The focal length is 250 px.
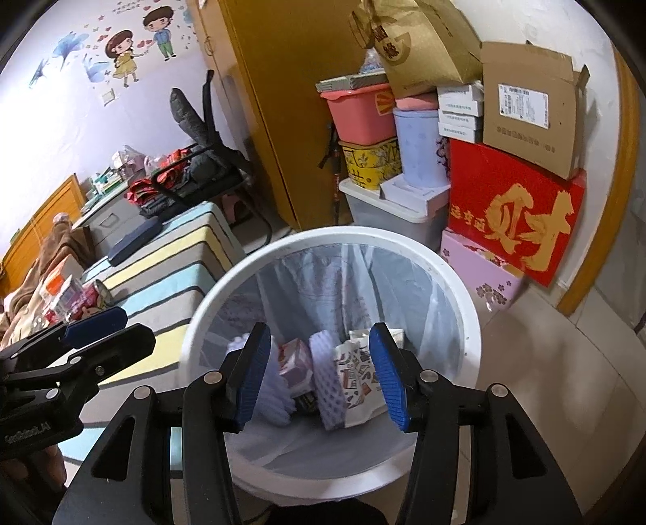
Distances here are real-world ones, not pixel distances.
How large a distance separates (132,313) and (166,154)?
1.36m

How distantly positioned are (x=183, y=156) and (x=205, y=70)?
721mm

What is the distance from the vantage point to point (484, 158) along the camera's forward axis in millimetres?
456

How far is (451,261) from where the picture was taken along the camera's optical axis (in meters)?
0.73

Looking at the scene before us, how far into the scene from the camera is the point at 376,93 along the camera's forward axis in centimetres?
60.6

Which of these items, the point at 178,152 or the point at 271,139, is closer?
the point at 271,139

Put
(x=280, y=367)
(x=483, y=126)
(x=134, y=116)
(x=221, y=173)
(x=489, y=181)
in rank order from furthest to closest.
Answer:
1. (x=134, y=116)
2. (x=221, y=173)
3. (x=489, y=181)
4. (x=483, y=126)
5. (x=280, y=367)

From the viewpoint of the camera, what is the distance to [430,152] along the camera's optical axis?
1.994 ft

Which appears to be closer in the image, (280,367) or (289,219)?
(280,367)

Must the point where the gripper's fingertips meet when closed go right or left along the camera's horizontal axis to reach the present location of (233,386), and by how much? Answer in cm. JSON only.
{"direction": "left", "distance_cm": 2.9}

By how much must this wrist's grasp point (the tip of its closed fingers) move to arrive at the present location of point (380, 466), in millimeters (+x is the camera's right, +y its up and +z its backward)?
(32, -65, 35)

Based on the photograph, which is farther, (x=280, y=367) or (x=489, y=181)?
(x=489, y=181)

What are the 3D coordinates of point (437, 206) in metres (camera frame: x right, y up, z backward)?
(0.354, 0.183, -0.655)

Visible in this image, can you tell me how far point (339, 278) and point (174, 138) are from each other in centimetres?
147.9

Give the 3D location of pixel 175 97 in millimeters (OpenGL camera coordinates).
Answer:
(-489, 593, -607)

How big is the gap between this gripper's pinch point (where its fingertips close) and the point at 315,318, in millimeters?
169

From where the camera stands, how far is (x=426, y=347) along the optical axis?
8.45 inches

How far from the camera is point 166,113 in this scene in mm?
1054

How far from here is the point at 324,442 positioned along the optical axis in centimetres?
17.3

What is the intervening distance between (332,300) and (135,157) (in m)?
1.47

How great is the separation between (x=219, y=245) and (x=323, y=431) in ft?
1.01

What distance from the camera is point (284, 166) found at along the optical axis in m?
0.84

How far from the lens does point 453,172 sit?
22.62 inches

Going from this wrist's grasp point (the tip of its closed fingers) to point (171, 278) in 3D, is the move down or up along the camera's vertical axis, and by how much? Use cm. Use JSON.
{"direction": "up", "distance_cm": 2.3}

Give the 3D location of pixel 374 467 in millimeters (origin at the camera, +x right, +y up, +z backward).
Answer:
(30, -103, -96)

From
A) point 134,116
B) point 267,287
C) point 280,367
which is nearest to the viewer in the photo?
point 280,367

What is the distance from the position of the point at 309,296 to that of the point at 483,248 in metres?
0.61
